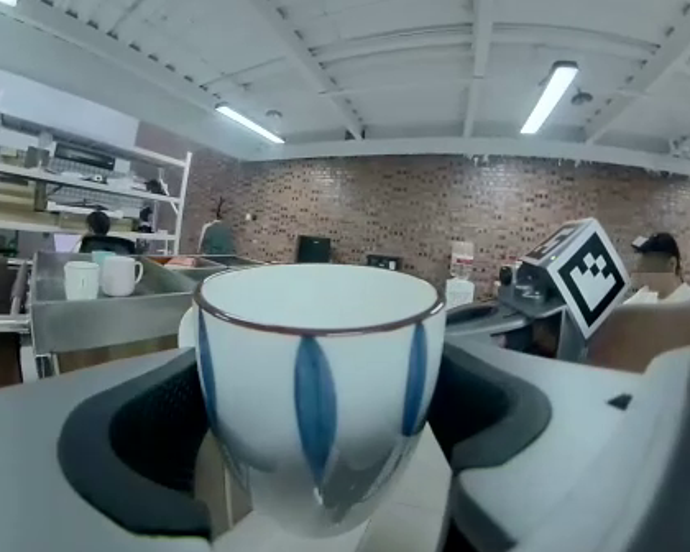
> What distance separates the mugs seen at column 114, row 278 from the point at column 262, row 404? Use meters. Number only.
0.67
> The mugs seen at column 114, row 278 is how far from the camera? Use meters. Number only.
0.47
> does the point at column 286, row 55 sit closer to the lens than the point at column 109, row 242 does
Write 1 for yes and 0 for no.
0
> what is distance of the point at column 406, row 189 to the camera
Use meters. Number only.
3.19
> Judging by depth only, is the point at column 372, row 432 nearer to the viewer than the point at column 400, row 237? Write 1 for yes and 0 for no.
1
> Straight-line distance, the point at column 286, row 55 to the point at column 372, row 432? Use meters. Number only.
2.36
